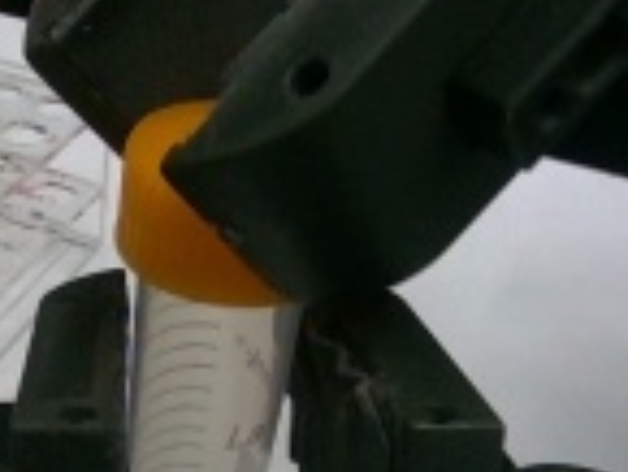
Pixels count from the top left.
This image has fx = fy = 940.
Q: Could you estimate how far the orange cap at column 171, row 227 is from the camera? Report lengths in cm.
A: 7.2 centimetres, roughly.
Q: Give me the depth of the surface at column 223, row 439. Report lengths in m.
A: That's 0.085 metres.
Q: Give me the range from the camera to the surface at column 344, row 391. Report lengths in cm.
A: It's 8.2 centimetres away.
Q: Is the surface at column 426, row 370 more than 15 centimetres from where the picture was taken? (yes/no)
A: no
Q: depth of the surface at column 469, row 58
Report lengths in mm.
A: Roughly 71 millimetres.
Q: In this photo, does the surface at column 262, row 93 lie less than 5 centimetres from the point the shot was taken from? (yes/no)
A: no
